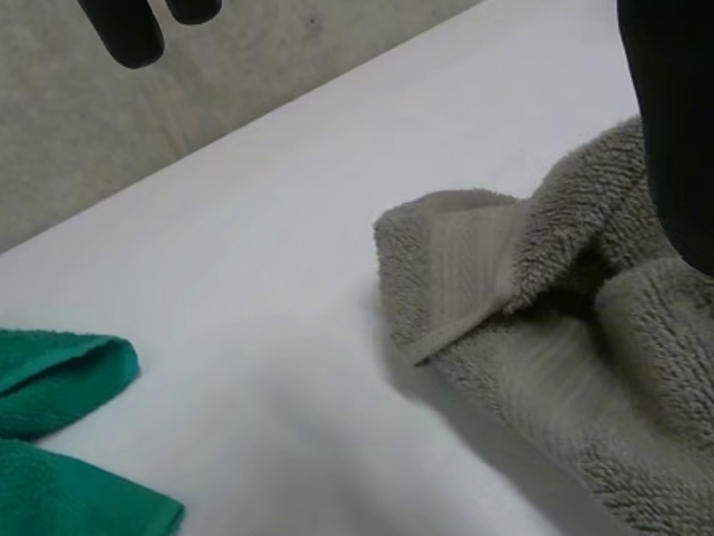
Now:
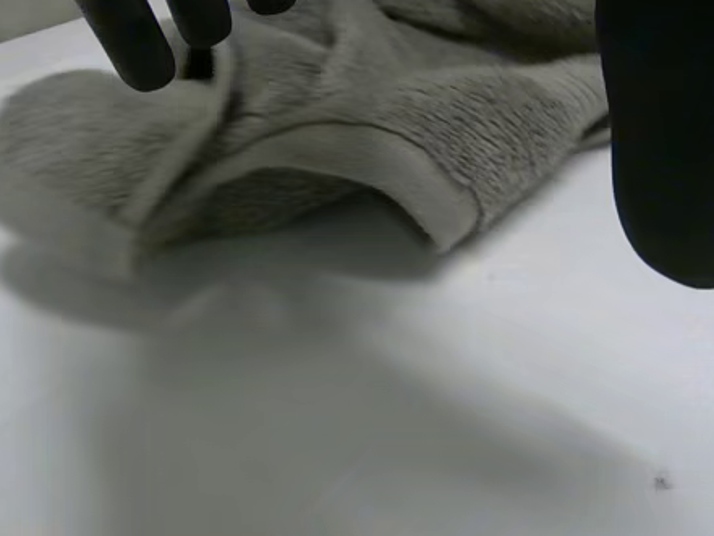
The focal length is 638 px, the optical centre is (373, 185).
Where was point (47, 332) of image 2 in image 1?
hidden
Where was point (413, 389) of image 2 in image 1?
out of view
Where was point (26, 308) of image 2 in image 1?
hidden
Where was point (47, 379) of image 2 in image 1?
hidden
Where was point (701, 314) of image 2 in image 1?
out of view
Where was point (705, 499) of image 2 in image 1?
out of view
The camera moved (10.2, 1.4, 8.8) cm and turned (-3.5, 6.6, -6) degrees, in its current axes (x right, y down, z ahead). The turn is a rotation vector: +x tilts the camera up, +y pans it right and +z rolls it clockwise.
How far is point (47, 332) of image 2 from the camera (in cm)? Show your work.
In image 1: hidden, so can't triangulate
Estimated depth ≈ 20.3 cm
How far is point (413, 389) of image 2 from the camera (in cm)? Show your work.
In image 1: out of view, so can't triangulate
Estimated depth ≈ 18.4 cm
